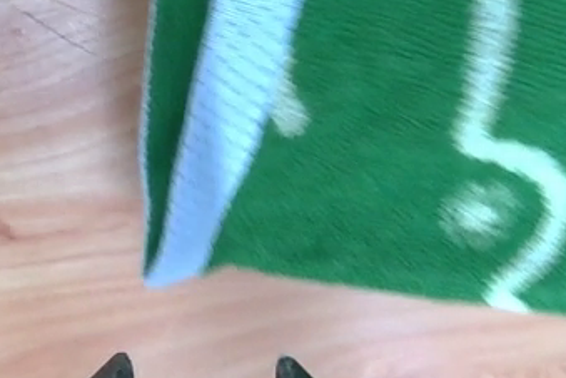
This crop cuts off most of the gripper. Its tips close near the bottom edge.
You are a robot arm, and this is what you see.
Q1. You're trying to reach the green towel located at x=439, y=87. Move left or right?
A1. Right.

Q2. Determine the axial distance between the fingertips and the green towel. A rough figure will do. Spell it out.
A2. Five centimetres.

